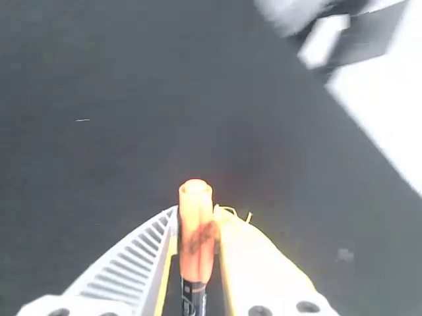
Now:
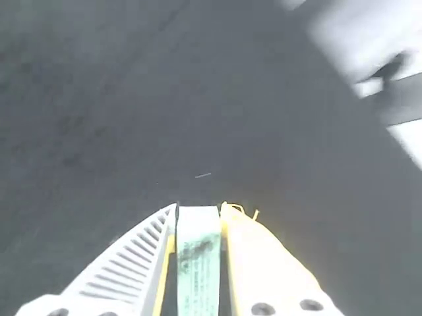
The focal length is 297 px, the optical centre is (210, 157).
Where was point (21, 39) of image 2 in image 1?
out of view
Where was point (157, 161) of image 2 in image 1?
[21, 119]
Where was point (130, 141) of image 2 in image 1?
out of view
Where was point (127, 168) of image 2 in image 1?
out of view
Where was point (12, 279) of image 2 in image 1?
out of view
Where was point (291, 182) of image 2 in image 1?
[184, 134]
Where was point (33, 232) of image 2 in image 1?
out of view
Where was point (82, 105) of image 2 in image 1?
out of view
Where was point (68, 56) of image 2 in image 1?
out of view
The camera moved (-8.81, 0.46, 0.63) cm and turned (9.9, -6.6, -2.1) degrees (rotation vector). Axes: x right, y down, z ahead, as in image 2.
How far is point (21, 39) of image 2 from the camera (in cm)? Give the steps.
In image 1: out of view, so can't triangulate
Estimated depth ≈ 24.5 cm
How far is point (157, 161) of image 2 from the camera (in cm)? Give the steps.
In image 1: (21, 119)
Lens distortion: small
With the camera's turn undone = (21, 119) rotated by (-9.9, 6.6, 2.1) degrees = (68, 166)
Shift in x = 68 − 157 = -89 px
Pixels from centre = 68 − 210 = -142 px
Depth = (focal length × move right − pixels from centre × move ahead) ÷ shift = (297 × (-8.81) − (-142) × 0.63) ÷ (-89) = (-2616.57 − (-89.46)) ÷ (-89) = -2527.11 ÷ (-89) = 28.4 cm
